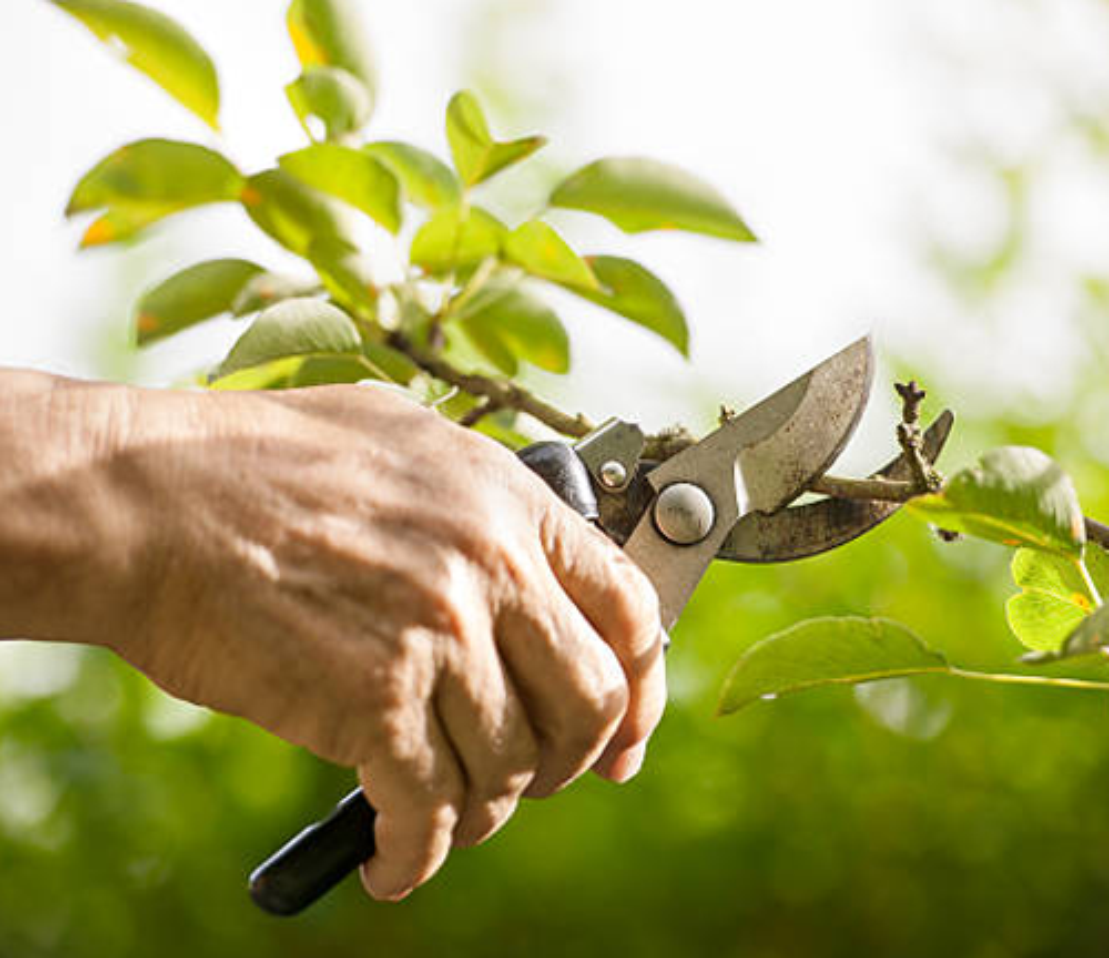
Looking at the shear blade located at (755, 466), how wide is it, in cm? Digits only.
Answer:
2.5
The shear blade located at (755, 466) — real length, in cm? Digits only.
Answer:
7.8
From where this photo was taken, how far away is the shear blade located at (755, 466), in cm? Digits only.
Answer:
48.6
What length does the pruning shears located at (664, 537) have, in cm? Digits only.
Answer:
20.0
